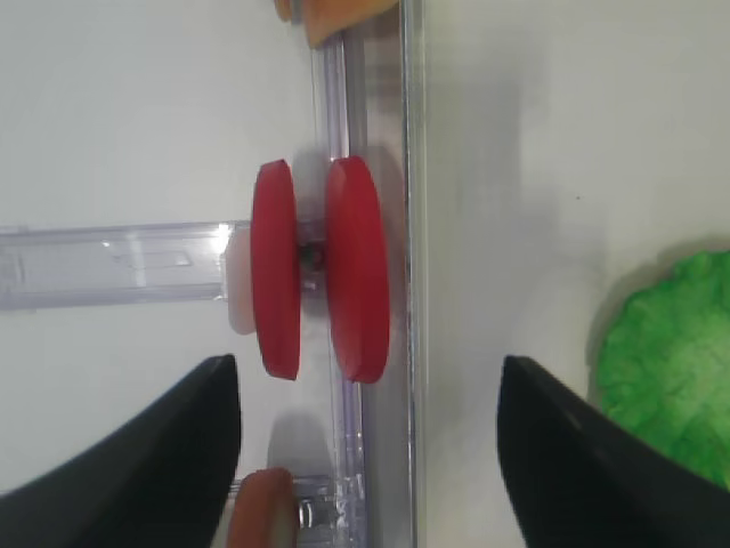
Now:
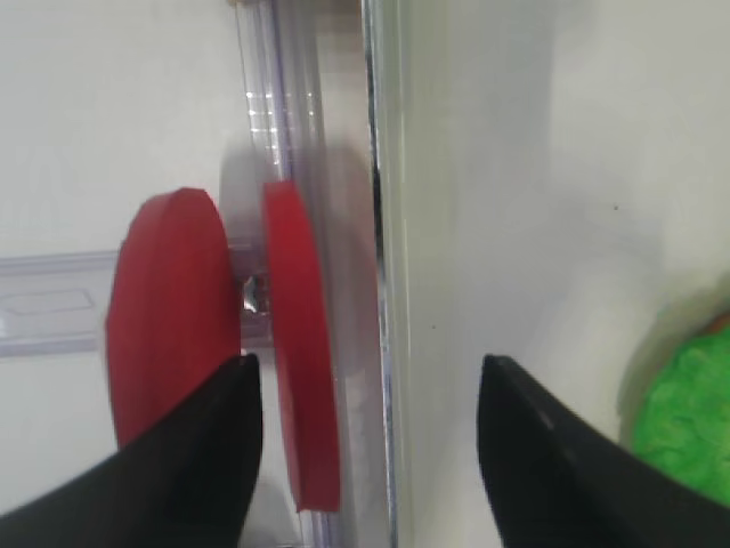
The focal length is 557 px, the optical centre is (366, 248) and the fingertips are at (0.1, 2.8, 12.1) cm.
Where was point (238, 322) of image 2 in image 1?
[299, 278]
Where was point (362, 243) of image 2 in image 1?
[393, 224]
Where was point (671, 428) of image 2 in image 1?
[625, 365]
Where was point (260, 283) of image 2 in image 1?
[317, 248]
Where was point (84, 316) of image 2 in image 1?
[187, 272]
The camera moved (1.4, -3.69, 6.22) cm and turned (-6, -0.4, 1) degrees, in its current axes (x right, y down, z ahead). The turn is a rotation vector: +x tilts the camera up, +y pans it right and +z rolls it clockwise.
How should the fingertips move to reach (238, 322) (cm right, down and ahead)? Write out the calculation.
In image 1: (299, 278)
Lens distortion: small
Corrected for the turn = (299, 278) rotated by (6, 0.4, -1) degrees = (303, 221)
Disparity in y = 221 - 322 = -101 px
Pixels from centre = 221 - 248 = -27 px
Depth = (focal length * move down - pixels from centre * move ahead) / disparity = (557 * (-3.69) - (-27) * 6.22) / (-101) = (-2055.33 - (-167.94)) / (-101) = -1887.39 / (-101) = 18.7 cm
Right of the camera = (x - centre x) * depth / focal length = (238 - 366) * 18.7 / 557 = -4.3 cm
Down from the camera = (y - centre y) * depth / focal length = (322 - 248) * 18.7 / 557 = 2.5 cm
Offset = (right, down, depth) - fingertips = (-4.3, 2.5, 18.7) - (0.1, 2.8, 12.1) = (-4.4, -0.3, 6.6) cm
Between the fingers? no
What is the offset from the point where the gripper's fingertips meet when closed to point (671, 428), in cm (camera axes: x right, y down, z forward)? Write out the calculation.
In image 1: (625, 365)
Lens distortion: small
Corrected for the turn = (625, 365) rotated by (6, 0.4, -1) degrees = (627, 301)
Disparity in y = 301 - 428 = -127 px
Pixels from centre = 301 - 248 = 53 px
Depth = (focal length * move down - pixels from centre * move ahead) / disparity = (557 * (-3.69) - 53 * 6.22) / (-127) = (-2055.33 - 329.66) / (-127) = -2384.99 / (-127) = 18.8 cm
Right of the camera = (x - centre x) * depth / focal length = (671 - 366) * 18.8 / 557 = 10.3 cm
Down from the camera = (y - centre y) * depth / focal length = (428 - 248) * 18.8 / 557 = 6.1 cm
Offset = (right, down, depth) - fingertips = (10.3, 6.1, 18.8) - (0.1, 2.8, 12.1) = (10.2, 3.3, 6.7) cm
Between the fingers? no
